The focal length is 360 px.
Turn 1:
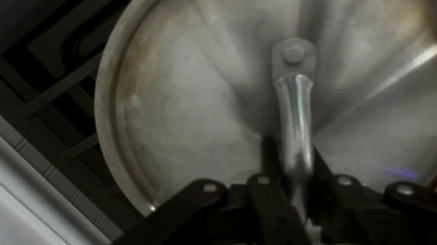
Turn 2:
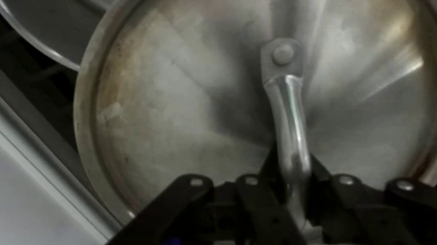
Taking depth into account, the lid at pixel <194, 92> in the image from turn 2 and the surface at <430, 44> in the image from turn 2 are eleven centimetres apart.
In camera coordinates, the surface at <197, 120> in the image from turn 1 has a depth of seventeen centimetres.
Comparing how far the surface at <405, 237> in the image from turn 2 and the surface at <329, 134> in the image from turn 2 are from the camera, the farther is the surface at <329, 134> in the image from turn 2.
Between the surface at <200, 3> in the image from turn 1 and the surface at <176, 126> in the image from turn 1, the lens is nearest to the surface at <200, 3> in the image from turn 1.
